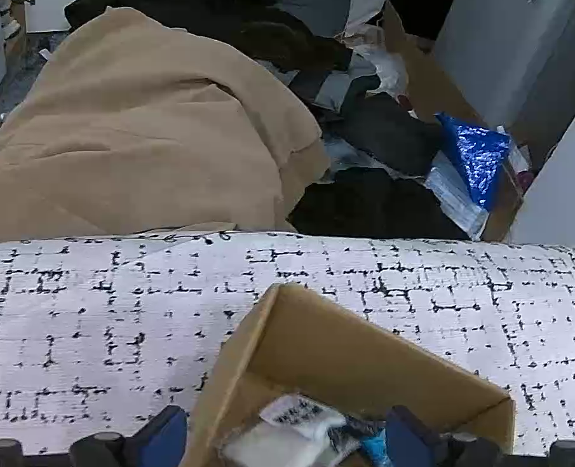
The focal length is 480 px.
In terms of distance to the camera, between the cardboard box at x=343, y=361 and the tan blanket at x=140, y=133 the larger belongs to the tan blanket.
In terms of distance to the camera, between the spot at pixel x=462, y=116 and the white packet at x=276, y=453 the larger belongs to the spot at pixel x=462, y=116.
In terms of distance to the camera, between the spot at pixel x=388, y=301 and the spot at pixel x=30, y=72 the larger belongs to the spot at pixel x=30, y=72.
In terms of distance to the camera, between the spot at pixel x=166, y=382 and the spot at pixel x=264, y=304 the larger belongs to the spot at pixel x=166, y=382.
In terms of distance to the camera, between the spot at pixel x=230, y=48 and the spot at pixel x=399, y=187 the larger belongs to the spot at pixel x=399, y=187.
Going straight from the white packet at x=276, y=453 to the tan blanket at x=140, y=133 covers 39.5 cm.
